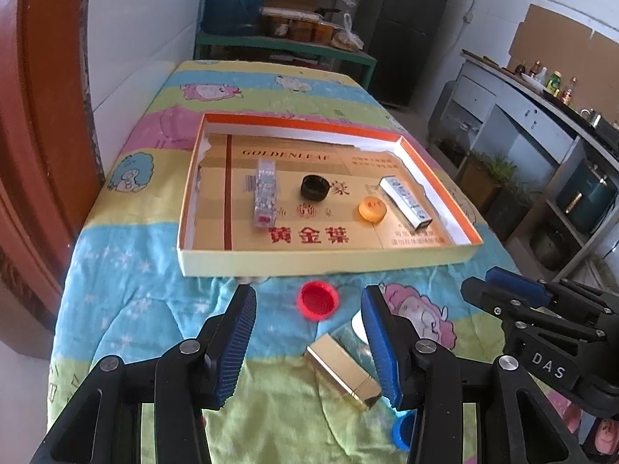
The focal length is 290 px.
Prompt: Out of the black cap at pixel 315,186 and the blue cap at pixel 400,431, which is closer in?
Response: the blue cap

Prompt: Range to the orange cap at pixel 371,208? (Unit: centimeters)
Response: 29.7cm

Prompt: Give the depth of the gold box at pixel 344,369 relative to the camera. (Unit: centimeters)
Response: 16.7cm

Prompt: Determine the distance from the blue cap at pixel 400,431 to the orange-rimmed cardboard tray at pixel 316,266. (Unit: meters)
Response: 0.143m

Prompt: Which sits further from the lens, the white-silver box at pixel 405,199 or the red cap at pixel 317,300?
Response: the white-silver box

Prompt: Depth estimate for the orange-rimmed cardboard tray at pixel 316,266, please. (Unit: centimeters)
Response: 22.4cm

